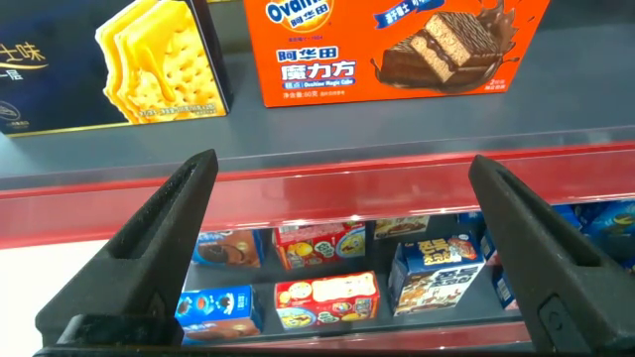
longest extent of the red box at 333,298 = 14.1 centimeters.
